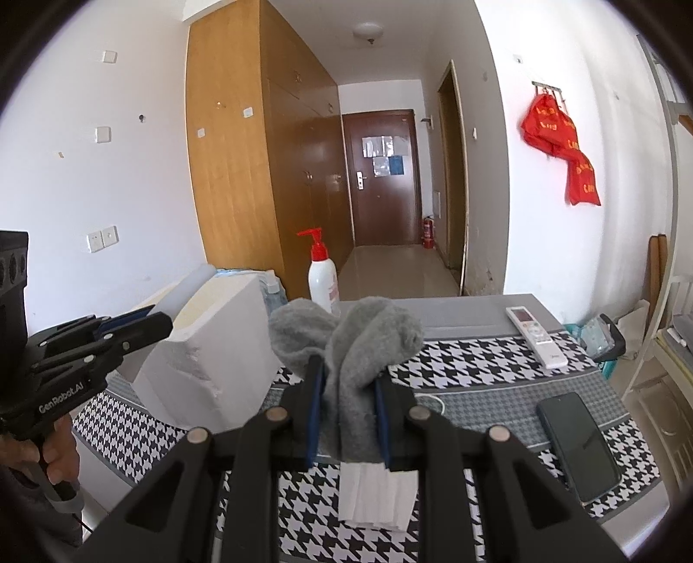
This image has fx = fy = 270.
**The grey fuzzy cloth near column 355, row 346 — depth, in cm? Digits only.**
10.8

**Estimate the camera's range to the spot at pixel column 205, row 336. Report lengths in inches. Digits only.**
9.2

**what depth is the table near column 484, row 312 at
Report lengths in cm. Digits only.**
49.6

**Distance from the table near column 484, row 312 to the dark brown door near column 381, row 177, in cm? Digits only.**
348.4

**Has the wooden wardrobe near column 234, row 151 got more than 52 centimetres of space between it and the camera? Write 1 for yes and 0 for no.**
1

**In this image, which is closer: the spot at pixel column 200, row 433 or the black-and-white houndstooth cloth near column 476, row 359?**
spot at pixel column 200, row 433

